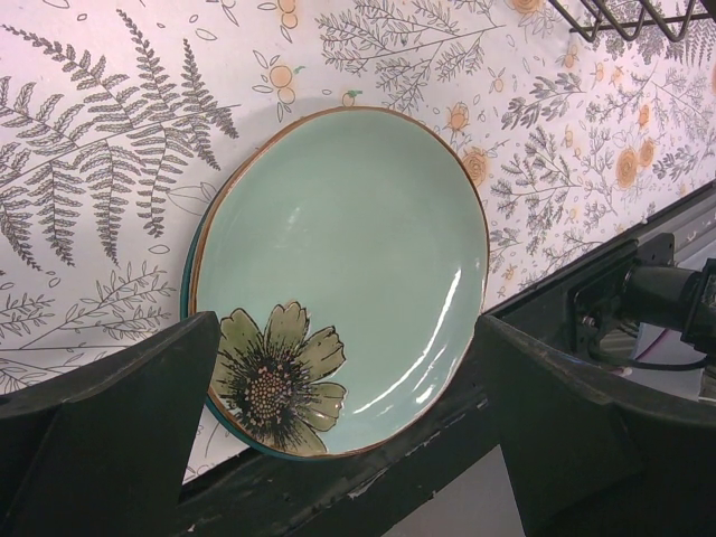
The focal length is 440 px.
Operator: Is moving the gripper left a move away from the flower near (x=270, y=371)?
Robot: no
Operator: To put the flower at the teal plate near (x=339, y=254), which way in the frame must it move? Answer with up or down.
Robot: up
